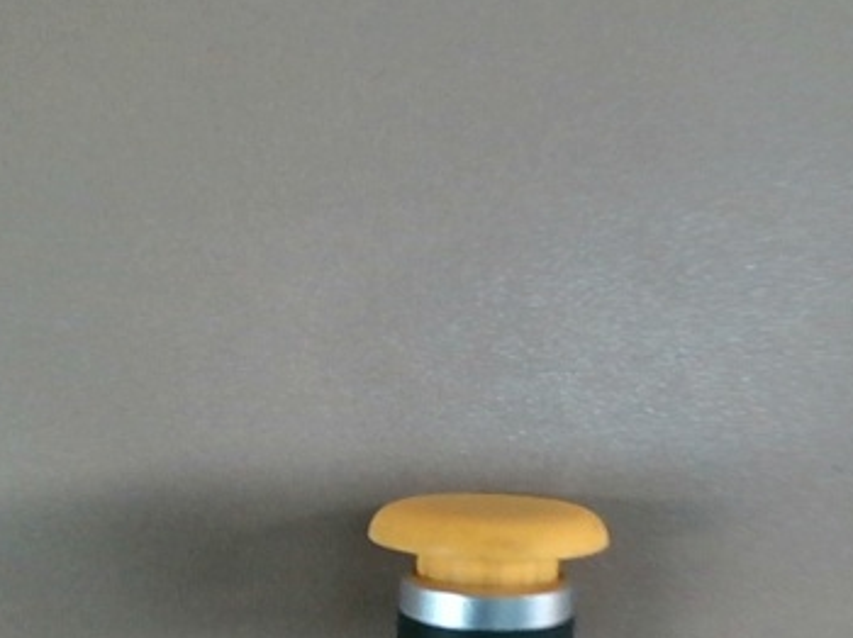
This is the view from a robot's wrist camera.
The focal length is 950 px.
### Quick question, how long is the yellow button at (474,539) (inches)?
Maybe 1.6 inches.

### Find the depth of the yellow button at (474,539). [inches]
Maybe 6.0 inches.

